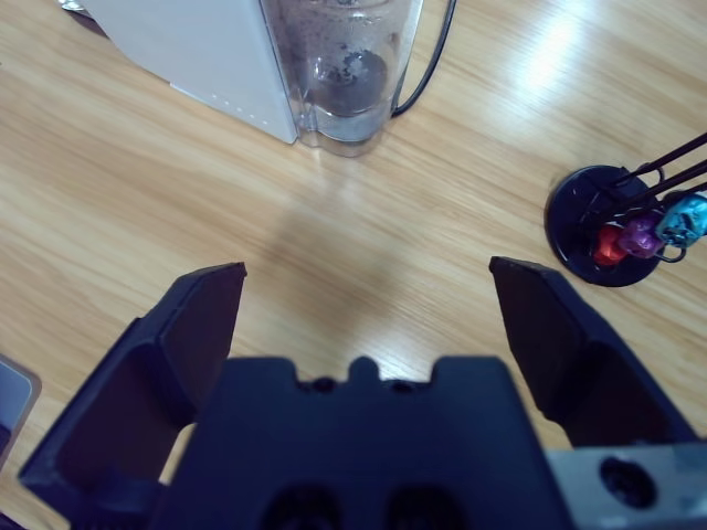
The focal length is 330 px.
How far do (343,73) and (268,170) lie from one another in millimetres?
121

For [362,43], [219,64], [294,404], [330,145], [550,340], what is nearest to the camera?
[294,404]

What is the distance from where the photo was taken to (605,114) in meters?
0.309

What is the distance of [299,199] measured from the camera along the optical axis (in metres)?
0.284

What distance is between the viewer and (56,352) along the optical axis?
25.9 cm

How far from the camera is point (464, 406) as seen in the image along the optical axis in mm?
50

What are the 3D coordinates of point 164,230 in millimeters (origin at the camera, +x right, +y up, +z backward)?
(-167, 42, -275)

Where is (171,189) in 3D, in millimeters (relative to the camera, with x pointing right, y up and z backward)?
(-163, 78, -279)

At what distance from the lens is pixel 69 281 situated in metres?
0.266

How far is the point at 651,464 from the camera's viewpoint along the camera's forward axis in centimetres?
4.7

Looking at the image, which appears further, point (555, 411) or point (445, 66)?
point (445, 66)

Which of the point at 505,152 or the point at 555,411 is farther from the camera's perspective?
the point at 505,152

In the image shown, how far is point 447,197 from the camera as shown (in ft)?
0.955

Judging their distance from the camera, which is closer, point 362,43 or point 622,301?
point 362,43

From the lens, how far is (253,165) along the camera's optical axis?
28.6 cm

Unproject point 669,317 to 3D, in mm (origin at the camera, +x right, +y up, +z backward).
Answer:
(274, -33, -287)

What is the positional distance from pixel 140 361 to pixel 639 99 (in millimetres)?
445

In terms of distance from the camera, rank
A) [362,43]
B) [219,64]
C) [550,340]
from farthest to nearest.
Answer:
[219,64], [362,43], [550,340]

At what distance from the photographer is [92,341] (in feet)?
0.858

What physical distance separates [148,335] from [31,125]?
35.7 cm

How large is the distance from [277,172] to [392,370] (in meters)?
0.196

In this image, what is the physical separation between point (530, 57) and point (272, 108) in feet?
0.831

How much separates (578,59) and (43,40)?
1.683 ft
